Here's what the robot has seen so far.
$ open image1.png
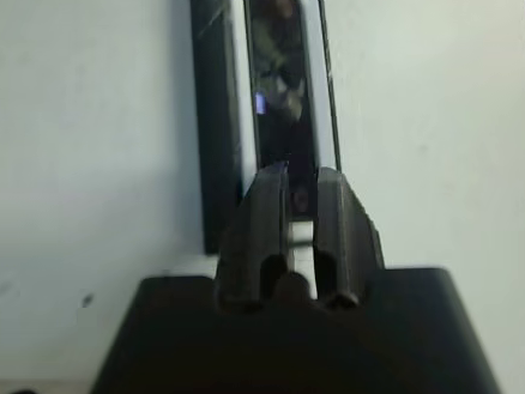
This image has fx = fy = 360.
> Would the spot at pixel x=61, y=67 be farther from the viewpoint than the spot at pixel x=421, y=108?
No.
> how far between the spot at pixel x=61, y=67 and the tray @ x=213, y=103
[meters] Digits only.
0.040
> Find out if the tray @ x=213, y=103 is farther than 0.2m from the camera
No.
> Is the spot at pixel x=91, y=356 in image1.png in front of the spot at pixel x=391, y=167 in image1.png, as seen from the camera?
Yes.
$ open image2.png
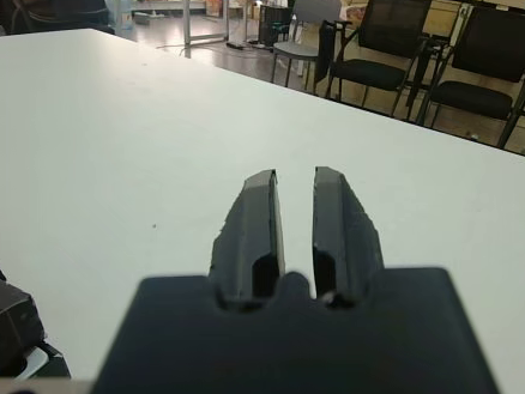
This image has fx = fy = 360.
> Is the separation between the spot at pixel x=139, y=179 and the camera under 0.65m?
Yes.
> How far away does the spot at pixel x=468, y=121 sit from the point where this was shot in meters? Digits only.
2.437
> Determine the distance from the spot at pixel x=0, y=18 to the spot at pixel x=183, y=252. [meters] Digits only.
2.923
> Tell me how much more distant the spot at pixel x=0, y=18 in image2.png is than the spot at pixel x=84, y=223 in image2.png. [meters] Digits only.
2.116
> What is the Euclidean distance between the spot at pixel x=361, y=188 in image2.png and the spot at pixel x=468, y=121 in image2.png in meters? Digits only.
2.540
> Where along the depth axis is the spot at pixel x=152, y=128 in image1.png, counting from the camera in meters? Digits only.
0.110
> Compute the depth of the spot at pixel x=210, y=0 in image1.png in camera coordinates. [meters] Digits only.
0.114
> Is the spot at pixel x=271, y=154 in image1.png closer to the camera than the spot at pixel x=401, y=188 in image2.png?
Yes.
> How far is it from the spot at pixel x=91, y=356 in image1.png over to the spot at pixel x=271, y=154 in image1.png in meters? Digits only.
0.071
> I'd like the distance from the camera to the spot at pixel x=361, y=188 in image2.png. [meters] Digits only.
0.378
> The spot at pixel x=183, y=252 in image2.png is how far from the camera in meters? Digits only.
0.277
